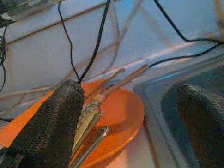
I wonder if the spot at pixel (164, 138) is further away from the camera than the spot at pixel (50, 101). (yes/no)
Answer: yes
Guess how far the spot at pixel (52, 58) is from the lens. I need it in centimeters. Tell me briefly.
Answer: Maybe 46.3 centimetres.
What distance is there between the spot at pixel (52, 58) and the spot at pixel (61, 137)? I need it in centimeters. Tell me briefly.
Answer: I get 41.9 centimetres.
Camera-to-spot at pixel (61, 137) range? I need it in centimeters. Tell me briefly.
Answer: The camera is 7.2 centimetres from the spot at pixel (61, 137).
